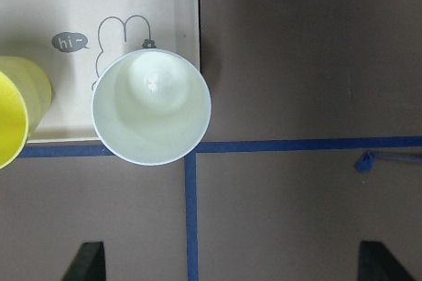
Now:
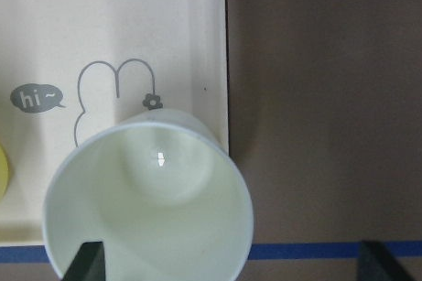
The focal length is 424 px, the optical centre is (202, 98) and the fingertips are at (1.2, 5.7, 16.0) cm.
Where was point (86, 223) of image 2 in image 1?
[111, 117]
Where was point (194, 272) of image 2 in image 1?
[176, 143]
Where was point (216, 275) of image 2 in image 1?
[188, 143]
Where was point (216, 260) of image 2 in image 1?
[190, 136]
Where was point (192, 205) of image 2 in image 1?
[177, 113]
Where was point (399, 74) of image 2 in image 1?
[315, 26]
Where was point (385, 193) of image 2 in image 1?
[305, 106]
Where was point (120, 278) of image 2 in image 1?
[132, 146]
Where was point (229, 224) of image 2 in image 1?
[200, 116]
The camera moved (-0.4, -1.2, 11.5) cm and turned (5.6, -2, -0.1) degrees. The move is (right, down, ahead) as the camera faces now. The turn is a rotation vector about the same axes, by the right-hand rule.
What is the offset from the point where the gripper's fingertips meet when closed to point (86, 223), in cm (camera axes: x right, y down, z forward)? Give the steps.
Match in image 1: (111, 117)
Lens distortion: small
With the camera's turn undone = (111, 117) rotated by (-5.6, 2, 0.1) degrees = (126, 158)
Shift in y = 158 - 223 = -65 px
Pixels from centre = 158 - 98 = 60 px
Depth = (focal length · move down - pixels from centre · move ahead) / shift = (424 · (-1.2) - 60 · 11.5) / (-65) = (-508.8 - 690) / (-65) = -1198.8 / (-65) = 18.4 cm
Right of the camera = (x - centre x) · depth / focal length = (86 - 202) · 18.4 / 424 = -5.0 cm
Down from the camera = (y - centre y) · depth / focal length = (223 - 98) · 18.4 / 424 = 5.4 cm
Offset = (right, down, depth) - fingertips = (-5.0, 5.4, 18.4) - (1.2, 5.7, 16.0) = (-6.2, -0.3, 2.4) cm
Is that point where the fingertips would close? no
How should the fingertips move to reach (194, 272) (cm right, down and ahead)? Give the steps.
Match in image 1: (176, 143)
Lens distortion: small
With the camera's turn undone = (176, 143) rotated by (-5.6, 2, 0.1) degrees = (190, 185)
Shift in y = 185 - 272 = -87 px
Pixels from centre = 185 - 98 = 87 px
Depth = (focal length · move down - pixels from centre · move ahead) / shift = (424 · (-1.2) - 87 · 11.5) / (-87) = (-508.8 - 1000.5) / (-87) = -1509.3 / (-87) = 17.3 cm
Right of the camera = (x - centre x) · depth / focal length = (194 - 202) · 17.3 / 424 = -0.3 cm
Down from the camera = (y - centre y) · depth / focal length = (272 - 98) · 17.3 / 424 = 7.1 cm
Offset = (right, down, depth) - fingertips = (-0.3, 7.1, 17.3) - (1.2, 5.7, 16.0) = (-1.5, 1.4, 1.3) cm
Is that point where the fingertips would close? maybe
